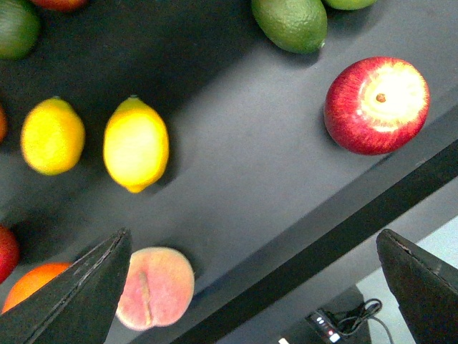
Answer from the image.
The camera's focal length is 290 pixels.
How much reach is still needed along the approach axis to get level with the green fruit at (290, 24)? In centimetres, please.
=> 22.6 centimetres along the approach axis.
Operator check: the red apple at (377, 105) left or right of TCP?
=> Easy: right.
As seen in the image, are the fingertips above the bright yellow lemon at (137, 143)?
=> No.
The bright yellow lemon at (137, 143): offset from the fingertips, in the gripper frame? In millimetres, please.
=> You'd move 98 millimetres to the left, 42 millimetres down and 178 millimetres forward.
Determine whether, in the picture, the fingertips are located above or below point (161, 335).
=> In the picture, the fingertips are above point (161, 335).
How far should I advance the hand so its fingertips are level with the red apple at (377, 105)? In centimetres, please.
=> 14.0 centimetres or so.
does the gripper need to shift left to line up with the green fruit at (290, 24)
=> No
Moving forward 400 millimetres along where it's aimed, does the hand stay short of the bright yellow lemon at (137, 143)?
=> No
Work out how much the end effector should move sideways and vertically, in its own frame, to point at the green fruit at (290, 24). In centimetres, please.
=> The sideways and vertical offset from the gripper's axis to the green fruit at (290, 24) is 4.9 centimetres to the right and 6.0 centimetres up.
